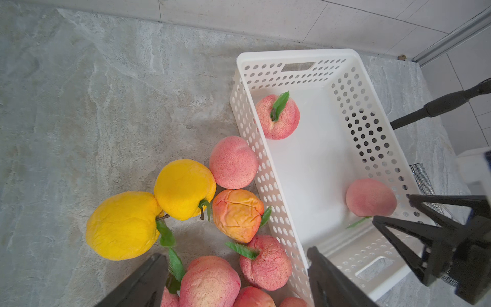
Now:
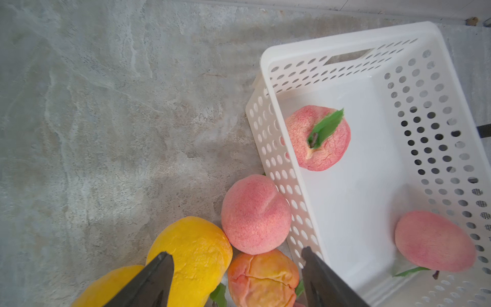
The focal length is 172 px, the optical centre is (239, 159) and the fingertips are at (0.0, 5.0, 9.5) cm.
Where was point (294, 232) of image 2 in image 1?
[261, 181]
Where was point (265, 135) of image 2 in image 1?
[242, 112]
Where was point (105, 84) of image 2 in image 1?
[131, 75]
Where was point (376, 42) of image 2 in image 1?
[315, 57]
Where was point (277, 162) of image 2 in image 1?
[249, 129]
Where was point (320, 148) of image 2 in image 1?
[278, 120]
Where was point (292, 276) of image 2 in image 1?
[258, 202]
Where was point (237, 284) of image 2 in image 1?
[219, 207]
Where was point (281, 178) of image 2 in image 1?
[252, 140]
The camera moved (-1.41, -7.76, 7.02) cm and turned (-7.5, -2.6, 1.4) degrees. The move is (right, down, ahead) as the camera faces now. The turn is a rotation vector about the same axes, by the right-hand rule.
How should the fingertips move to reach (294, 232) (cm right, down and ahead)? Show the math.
In image 1: (261, 181)
Lens distortion: small
Corrected for the turn = (261, 181) rotated by (7.5, 2.6, -1.4) degrees = (269, 158)
Parallax in y = 158 - 232 = -74 px
Pixels from centre = 158 - 159 = -1 px
Depth = (focal length × move down - pixels from centre × move ahead) / parallax = (172 × (-7.76) - (-1) × 7.02) / (-74) = (-1334.72 - (-7.02)) / (-74) = -1327.7 / (-74) = 17.9 cm
Right of the camera ≈ 5.6 cm
Down from the camera ≈ 7.2 cm
Offset = (right, down, depth) - fingertips = (5.6, 7.2, 17.9) - (0.0, 5.0, 9.5) = (5.6, 2.2, 8.4) cm
Between the fingers? no
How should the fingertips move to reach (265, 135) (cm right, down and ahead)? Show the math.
In image 1: (242, 112)
Lens distortion: small
Corrected for the turn = (242, 112) rotated by (7.5, 2.6, -1.4) degrees = (249, 86)
Parallax in y = 86 - 135 = -49 px
Pixels from centre = 86 - 159 = -73 px
Depth = (focal length × move down - pixels from centre × move ahead) / parallax = (172 × (-7.76) - (-73) × 7.02) / (-49) = (-1334.72 - (-512.46)) / (-49) = -822.26 / (-49) = 16.8 cm
Right of the camera ≈ 2.5 cm
Down from the camera ≈ -2.1 cm
Offset = (right, down, depth) - fingertips = (2.5, -2.1, 16.8) - (0.0, 5.0, 9.5) = (2.5, -7.1, 7.3) cm
Between the fingers? no
